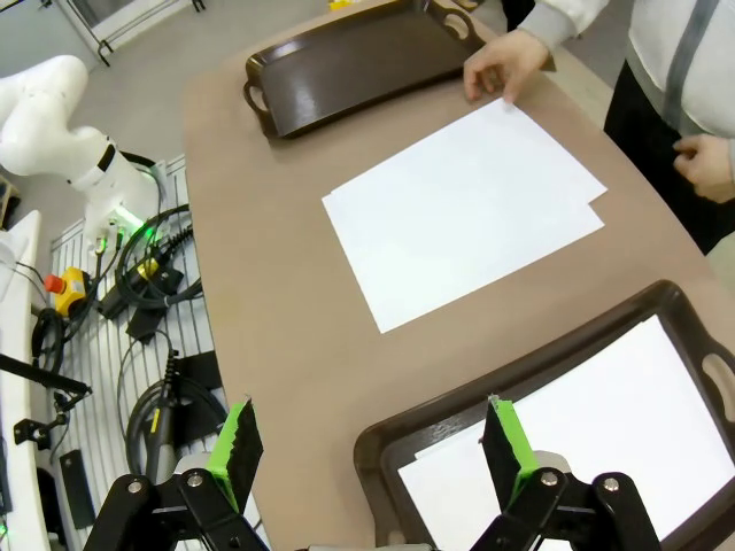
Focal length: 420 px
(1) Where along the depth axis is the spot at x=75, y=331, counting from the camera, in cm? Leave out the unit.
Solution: 69.6
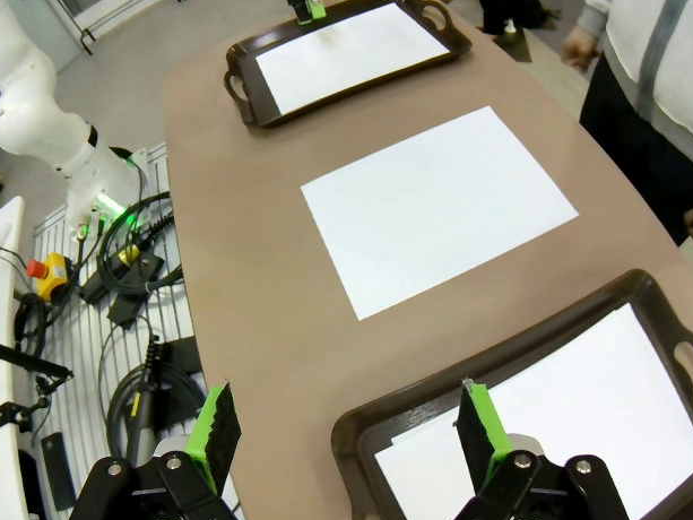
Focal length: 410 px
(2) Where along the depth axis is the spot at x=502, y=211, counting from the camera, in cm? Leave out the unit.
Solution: 46.5
